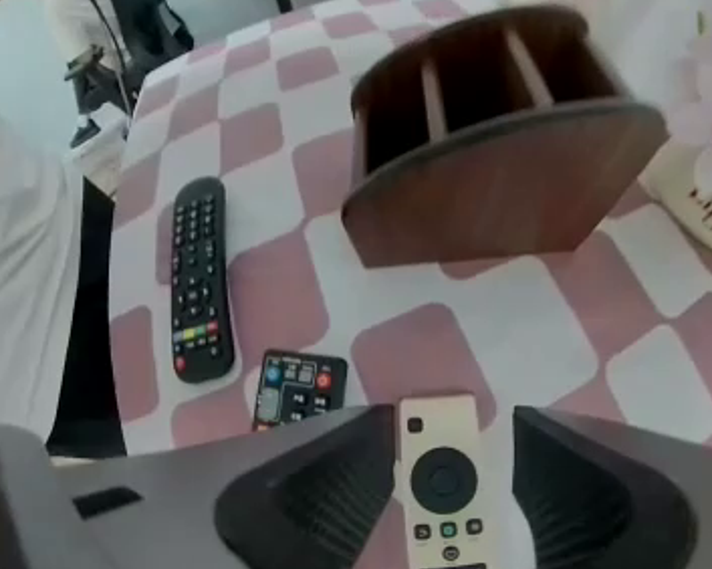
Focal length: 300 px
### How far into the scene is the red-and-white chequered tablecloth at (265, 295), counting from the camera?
8.8 inches

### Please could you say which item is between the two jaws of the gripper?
A cream remote control with a dark round pad is between the jaws.

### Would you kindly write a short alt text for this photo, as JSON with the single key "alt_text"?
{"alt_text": "A gripper reaching over a chequered tablecloth with three remote controls and a wooden holder"}

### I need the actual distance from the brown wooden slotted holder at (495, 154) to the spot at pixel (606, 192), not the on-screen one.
2.9 inches

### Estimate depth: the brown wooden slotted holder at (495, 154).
4.2 inches

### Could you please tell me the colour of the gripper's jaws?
Dark grey

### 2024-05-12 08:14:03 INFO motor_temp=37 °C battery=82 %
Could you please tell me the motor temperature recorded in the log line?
The recorded motor temperature is 37 °C.

